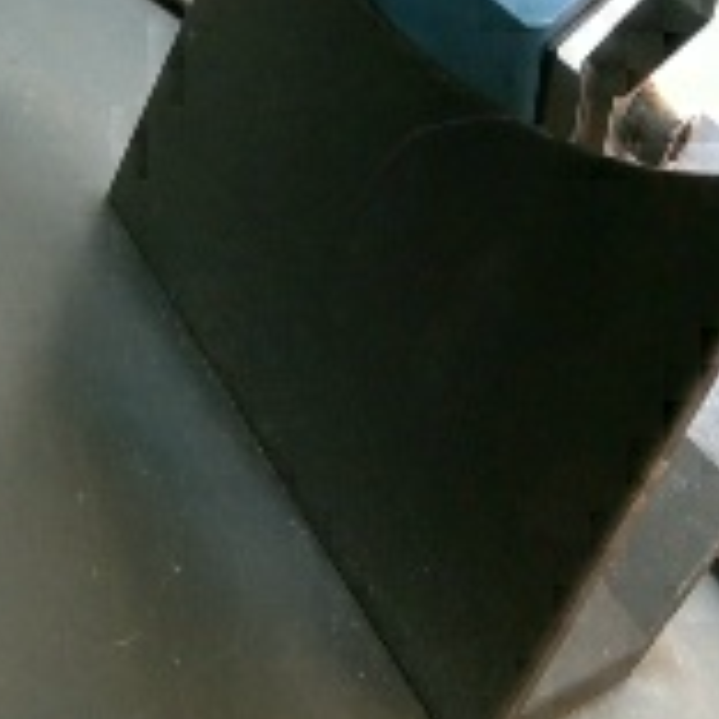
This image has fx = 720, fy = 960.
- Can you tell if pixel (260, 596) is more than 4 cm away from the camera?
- Yes.
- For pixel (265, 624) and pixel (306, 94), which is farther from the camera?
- Pixel (306, 94).
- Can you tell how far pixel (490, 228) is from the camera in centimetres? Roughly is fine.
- Approx. 11 cm.
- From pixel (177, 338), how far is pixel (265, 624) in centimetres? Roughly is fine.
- Approx. 6 cm.
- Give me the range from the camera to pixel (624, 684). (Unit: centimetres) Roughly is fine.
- Approx. 15 cm.
